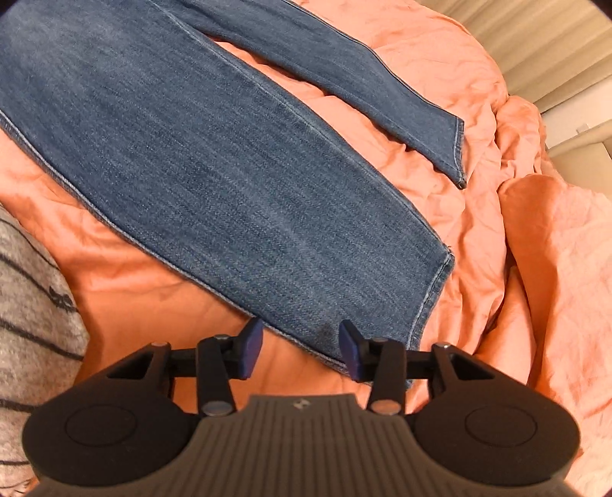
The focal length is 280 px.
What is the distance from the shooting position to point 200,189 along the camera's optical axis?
0.608 feet

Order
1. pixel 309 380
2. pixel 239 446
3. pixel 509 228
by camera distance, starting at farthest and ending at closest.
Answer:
pixel 509 228 → pixel 309 380 → pixel 239 446

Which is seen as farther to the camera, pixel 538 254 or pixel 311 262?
pixel 538 254

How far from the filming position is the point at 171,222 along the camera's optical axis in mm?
174

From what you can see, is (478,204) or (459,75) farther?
(459,75)

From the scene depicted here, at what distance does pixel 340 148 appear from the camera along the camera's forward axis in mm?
248

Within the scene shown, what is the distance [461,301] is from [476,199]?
15.8 cm

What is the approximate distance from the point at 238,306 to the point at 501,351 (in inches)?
10.74

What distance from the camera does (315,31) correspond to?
1.097ft

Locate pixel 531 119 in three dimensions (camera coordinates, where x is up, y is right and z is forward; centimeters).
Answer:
(38.7, 63.8, 53.9)

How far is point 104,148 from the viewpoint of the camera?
165 mm

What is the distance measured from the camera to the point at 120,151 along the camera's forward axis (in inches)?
6.74

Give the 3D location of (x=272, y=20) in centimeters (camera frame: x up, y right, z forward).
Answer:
(34.5, -4.4, 30.8)

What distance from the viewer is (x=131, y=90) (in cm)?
18.0

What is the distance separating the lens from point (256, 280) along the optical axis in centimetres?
18.1

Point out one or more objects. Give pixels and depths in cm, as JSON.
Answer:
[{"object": "blue jeans", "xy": [214, 160], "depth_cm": 19.1}, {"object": "orange bedspread", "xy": [516, 160], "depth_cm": 43.1}]

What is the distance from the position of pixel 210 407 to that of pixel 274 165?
19.9cm

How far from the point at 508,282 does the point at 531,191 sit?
0.144 m
